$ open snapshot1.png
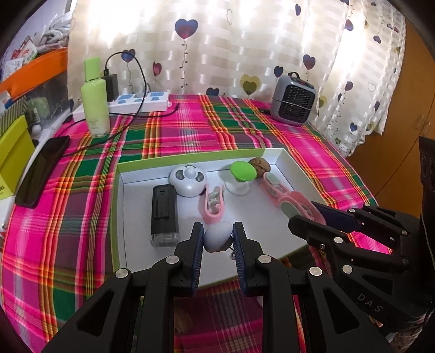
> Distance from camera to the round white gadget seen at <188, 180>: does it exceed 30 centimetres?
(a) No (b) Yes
a
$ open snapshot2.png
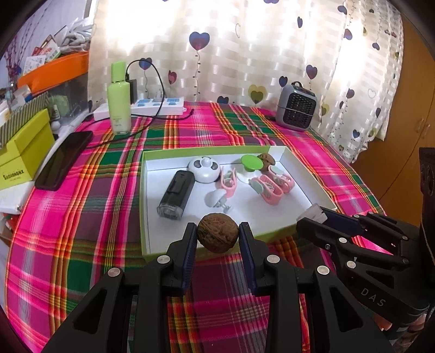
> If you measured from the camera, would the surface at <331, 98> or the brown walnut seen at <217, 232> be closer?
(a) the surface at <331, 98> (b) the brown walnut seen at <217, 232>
b
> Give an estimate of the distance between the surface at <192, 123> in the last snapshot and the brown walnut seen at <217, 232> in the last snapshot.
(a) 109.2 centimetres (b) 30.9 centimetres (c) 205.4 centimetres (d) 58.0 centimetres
b
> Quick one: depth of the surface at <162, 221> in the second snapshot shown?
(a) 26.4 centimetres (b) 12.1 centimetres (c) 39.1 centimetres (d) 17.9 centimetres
d
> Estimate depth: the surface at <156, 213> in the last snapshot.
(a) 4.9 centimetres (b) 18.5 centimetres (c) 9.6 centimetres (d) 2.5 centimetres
b
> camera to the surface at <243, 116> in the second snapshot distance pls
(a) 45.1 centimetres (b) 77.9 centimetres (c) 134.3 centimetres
a
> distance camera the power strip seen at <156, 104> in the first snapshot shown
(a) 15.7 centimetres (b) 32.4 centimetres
b
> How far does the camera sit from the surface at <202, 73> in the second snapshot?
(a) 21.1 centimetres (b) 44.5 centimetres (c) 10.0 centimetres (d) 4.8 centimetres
b
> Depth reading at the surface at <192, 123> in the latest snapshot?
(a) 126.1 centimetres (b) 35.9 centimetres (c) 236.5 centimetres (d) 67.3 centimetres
b
